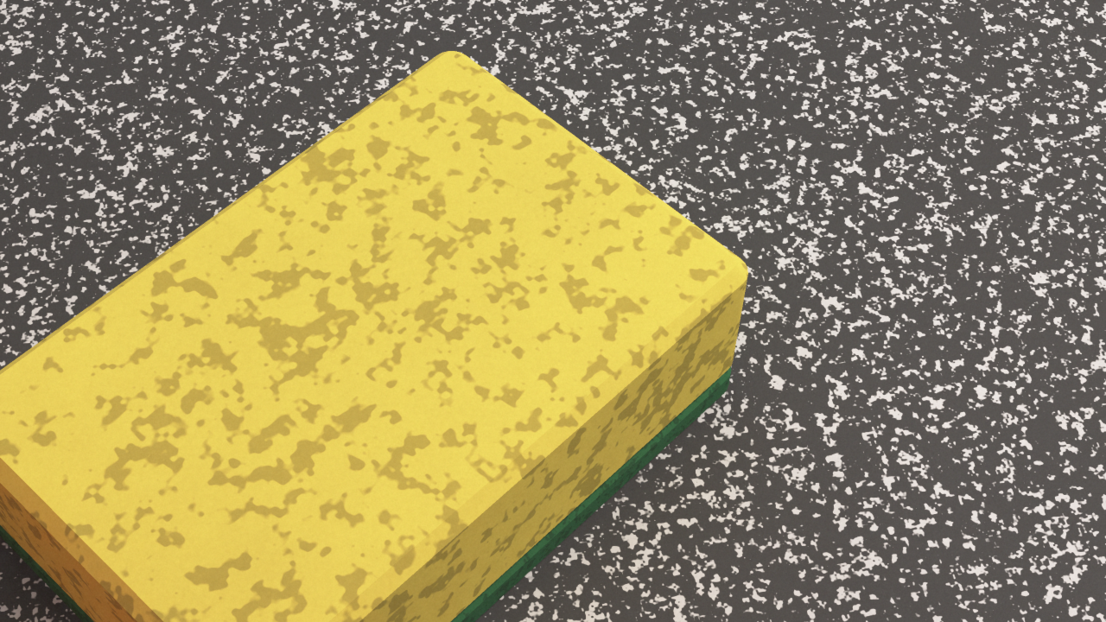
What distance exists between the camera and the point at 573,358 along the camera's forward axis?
0.260 metres

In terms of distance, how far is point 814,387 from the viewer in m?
0.297

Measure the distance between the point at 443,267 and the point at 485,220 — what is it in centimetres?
1.1

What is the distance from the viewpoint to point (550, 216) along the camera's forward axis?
0.275 m

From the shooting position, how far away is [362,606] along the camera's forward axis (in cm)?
23.8

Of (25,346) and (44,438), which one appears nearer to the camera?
(44,438)

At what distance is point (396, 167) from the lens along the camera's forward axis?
0.280 metres

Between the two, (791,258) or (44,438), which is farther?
(791,258)

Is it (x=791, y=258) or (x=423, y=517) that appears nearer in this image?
(x=423, y=517)

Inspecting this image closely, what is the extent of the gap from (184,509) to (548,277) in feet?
0.204

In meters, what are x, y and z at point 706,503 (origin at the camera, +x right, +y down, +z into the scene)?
(0.024, 0.030, 0.285)

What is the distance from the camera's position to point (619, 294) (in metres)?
0.267

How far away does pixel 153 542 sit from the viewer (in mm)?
242

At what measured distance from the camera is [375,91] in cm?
33.3

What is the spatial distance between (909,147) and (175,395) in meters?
0.143

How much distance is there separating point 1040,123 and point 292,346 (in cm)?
14.9

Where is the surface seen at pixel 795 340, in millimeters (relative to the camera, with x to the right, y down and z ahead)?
(40, 5, 303)

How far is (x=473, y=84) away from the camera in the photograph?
0.290m

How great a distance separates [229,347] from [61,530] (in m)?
0.035

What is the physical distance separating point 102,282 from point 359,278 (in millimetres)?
62

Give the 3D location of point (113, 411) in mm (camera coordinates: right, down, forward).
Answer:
(-61, 14, 253)
